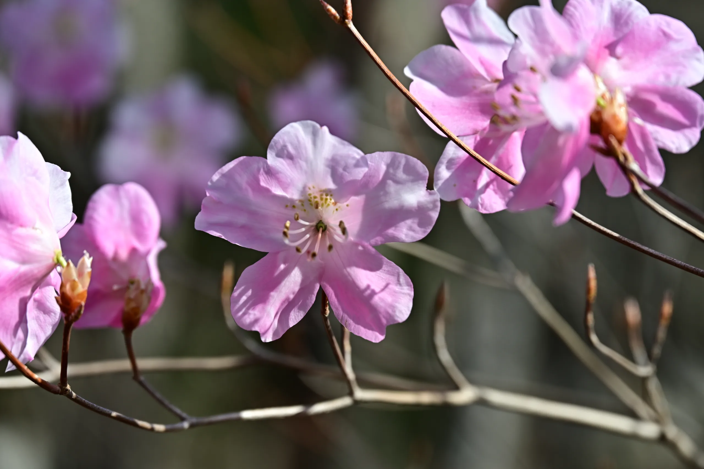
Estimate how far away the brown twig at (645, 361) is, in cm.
62.0
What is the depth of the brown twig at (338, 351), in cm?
58.8
